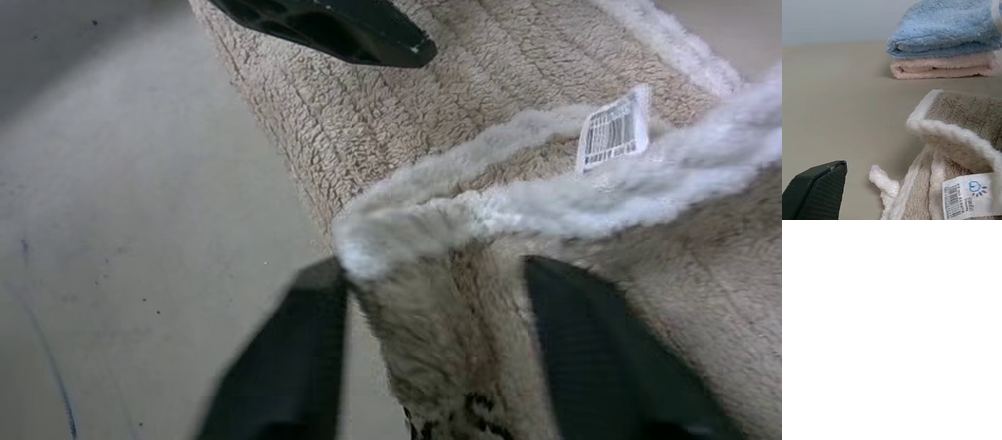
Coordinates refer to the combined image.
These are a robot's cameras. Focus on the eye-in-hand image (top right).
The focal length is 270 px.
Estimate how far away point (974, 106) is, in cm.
19.6
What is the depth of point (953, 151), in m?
0.155
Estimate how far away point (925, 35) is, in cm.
35.3
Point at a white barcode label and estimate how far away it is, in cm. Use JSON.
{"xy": [965, 197], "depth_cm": 14.7}
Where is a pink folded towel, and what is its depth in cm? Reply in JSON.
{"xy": [942, 66], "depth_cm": 38.2}
